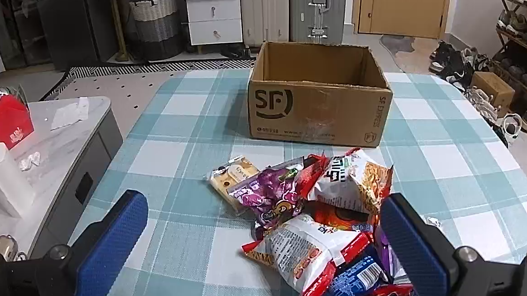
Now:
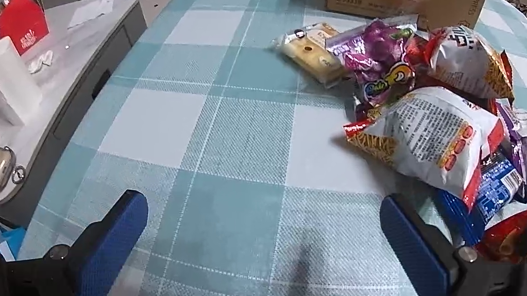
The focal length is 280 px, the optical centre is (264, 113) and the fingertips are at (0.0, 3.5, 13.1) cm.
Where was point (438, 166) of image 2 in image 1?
[292, 275]
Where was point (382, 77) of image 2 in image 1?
[272, 209]
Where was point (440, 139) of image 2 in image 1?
[296, 257]
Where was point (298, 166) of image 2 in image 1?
[214, 271]
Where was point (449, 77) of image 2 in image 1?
[330, 201]
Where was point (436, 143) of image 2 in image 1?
[293, 261]
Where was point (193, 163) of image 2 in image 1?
[149, 267]
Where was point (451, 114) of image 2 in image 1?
[305, 240]
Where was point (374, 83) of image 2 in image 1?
[267, 212]
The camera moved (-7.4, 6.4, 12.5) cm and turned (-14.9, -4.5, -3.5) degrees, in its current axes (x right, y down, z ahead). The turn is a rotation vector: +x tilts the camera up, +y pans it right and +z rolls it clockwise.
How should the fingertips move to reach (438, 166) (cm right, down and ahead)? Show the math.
Same point in image 1: (292, 275)
Lens distortion: too large to triangulate
Depth by eye ≈ 15.4 cm
Right of the camera ≈ 11.3 cm
Down from the camera ≈ 3.4 cm
From the fingertips = (right, down, depth) - fingertips = (11.3, 3.4, 15.4) - (0.0, 3.5, 13.1) = (11.3, -0.1, 2.3) cm
Between the fingers? no
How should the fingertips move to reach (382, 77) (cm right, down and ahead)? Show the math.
Same point in image 1: (272, 209)
Lens distortion: too large to triangulate
Depth by eye ≈ 23.9 cm
Right of the camera ≈ 10.9 cm
Down from the camera ≈ -3.3 cm
From the fingertips = (right, down, depth) - fingertips = (10.9, -3.3, 23.9) - (0.0, 3.5, 13.1) = (10.9, -6.8, 10.8) cm
Between the fingers? no
